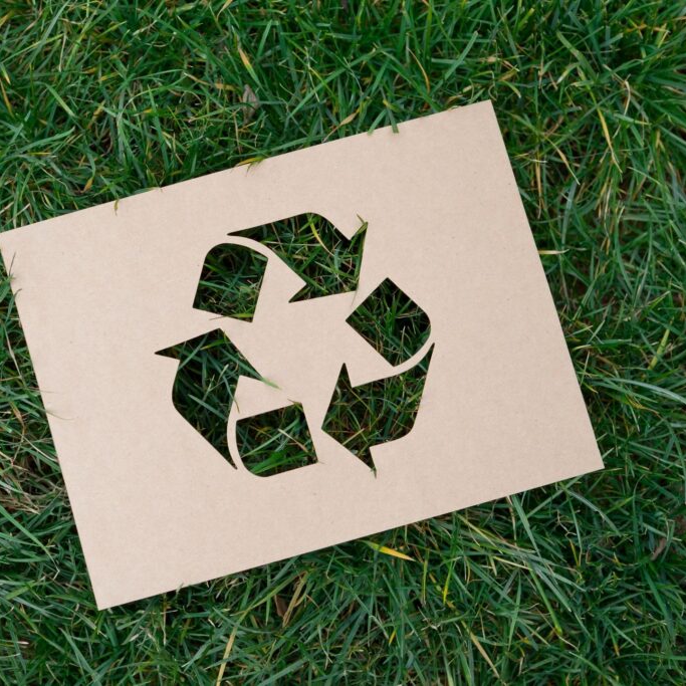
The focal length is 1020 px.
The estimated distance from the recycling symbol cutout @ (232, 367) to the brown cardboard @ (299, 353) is four centimetres.
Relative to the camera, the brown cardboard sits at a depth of fifty-nine centimetres.
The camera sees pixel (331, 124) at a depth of sixty-one centimetres.
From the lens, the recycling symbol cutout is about sixty centimetres away.
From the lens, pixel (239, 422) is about sixty centimetres away.
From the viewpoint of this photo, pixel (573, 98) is sixty-one centimetres away.
